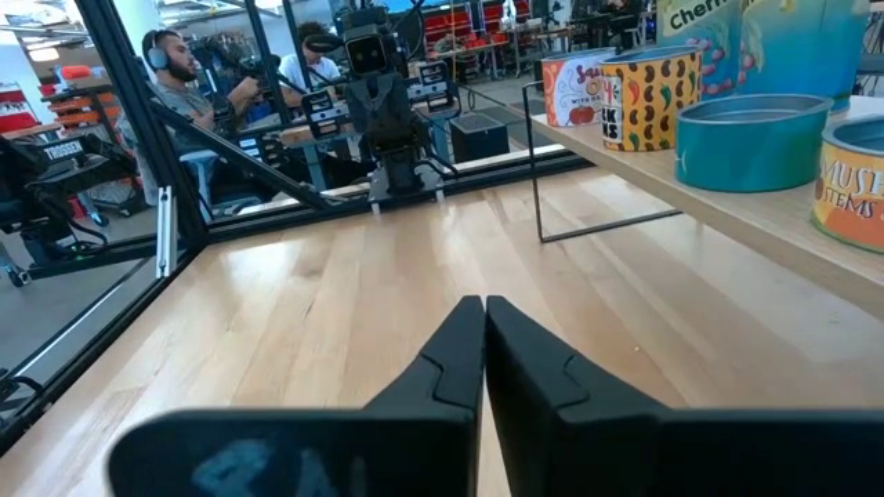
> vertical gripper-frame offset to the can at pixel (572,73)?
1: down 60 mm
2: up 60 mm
2: up 60 mm
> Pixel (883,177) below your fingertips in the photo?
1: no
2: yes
1: no
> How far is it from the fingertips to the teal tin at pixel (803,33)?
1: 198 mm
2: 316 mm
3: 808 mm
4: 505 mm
2: 316 mm
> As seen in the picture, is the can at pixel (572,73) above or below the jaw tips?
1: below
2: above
2: above
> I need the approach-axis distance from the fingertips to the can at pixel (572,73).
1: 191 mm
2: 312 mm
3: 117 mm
2: 312 mm
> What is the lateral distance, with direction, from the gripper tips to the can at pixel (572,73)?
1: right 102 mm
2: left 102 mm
1: right 102 mm
